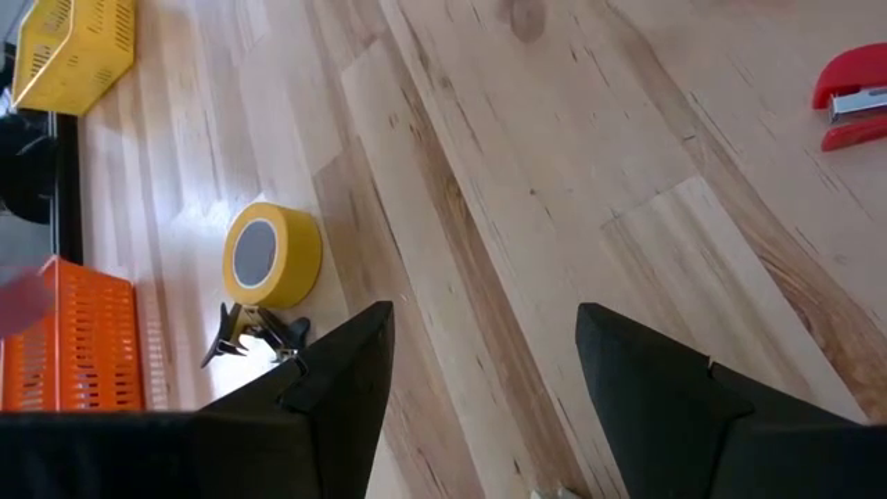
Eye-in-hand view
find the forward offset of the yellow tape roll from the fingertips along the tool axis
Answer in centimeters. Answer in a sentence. Ignoring sideways offset, the yellow tape roll is ahead of the fingertips along the gripper's pointing direction by 14.3 centimeters.
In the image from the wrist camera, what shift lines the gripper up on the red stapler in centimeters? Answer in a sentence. For the TCP to aim directly at the red stapler, the required in-plane correction is 10.8 centimeters right and 5.7 centimeters up.
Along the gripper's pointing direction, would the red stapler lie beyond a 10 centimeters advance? no
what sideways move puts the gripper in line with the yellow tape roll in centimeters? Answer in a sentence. Laterally, the yellow tape roll lies away from the gripper tips by 10.9 centimeters left.
